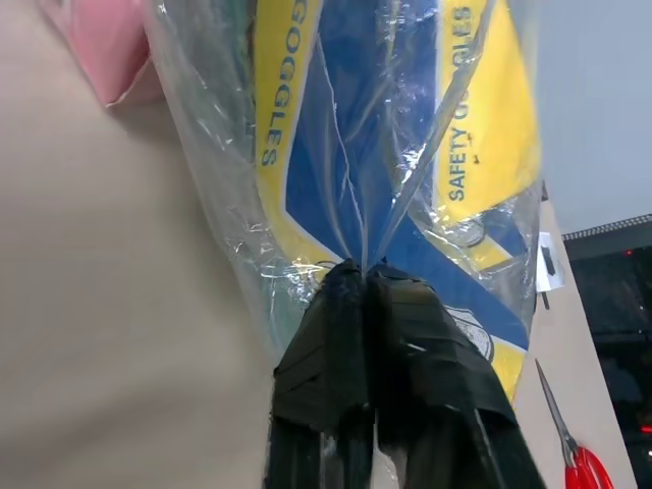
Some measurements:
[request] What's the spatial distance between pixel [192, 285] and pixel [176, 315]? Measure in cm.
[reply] 1.2 cm
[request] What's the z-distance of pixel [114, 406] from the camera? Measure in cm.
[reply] 11.6 cm
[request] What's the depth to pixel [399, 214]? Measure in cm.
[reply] 11.8 cm
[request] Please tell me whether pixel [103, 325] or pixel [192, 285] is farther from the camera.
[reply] Pixel [192, 285]
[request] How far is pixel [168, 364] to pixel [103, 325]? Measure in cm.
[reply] 2.3 cm
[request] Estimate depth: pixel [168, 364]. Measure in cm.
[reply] 12.8 cm
